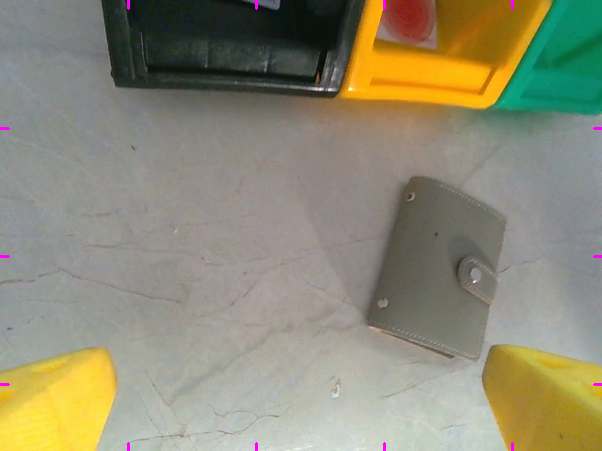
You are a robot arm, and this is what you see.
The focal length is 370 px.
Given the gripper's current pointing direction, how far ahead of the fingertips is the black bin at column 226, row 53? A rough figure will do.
0.14m.
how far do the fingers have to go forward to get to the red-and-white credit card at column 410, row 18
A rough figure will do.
0.24m.
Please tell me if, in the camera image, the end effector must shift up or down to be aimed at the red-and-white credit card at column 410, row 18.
Up.
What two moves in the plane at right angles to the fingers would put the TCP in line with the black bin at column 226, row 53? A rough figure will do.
Left by 0.04m, up by 0.07m.
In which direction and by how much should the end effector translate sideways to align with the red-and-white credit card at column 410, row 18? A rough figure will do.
Right by 0.09m.
